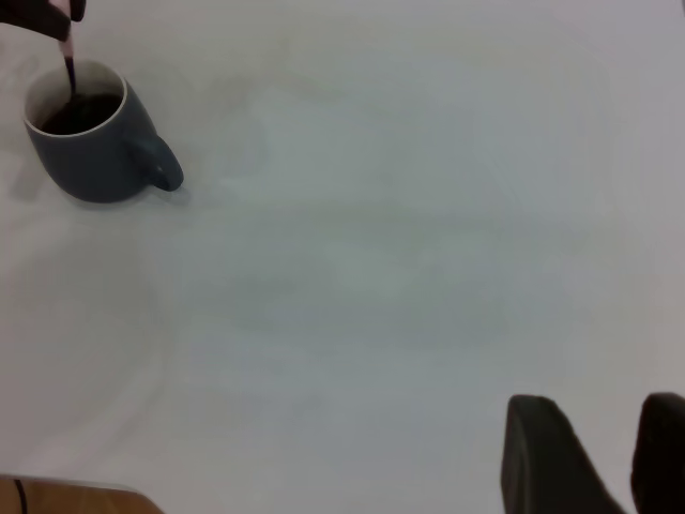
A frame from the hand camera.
How far is the grey cup near 91,140 from me, looking through this camera? I need it in centimetres.
Answer:
Around 49.8 cm
Checking: how far is the point at 667,175 from my camera right now? I need it in centimetres.
Answer:
Around 59.8 cm
Which is farther from the spot the photo was taken from, the point at 374,477 or the point at 597,33?
Answer:
The point at 597,33
What's the length of the vector from the point at 374,477 to the grey cup near 91,140? I need it in centimetres.
Answer:
Around 32.6 cm
Tell me the distance between the camera and the point at 633,74. I need it in centimetres.
Answer:
Around 65.8 cm
How far away does the point at 614,23 sit from the point where this was shot? I need it in centimetres.
Answer:
Around 69.4 cm
What's the camera depth reading for the point at 116,208? I need it in centimetres.
Answer:
Around 57.3 cm
Tell me the distance from the viewpoint to the point at 337,175. I need it in centimetres.
Answer:
Around 59.4 cm
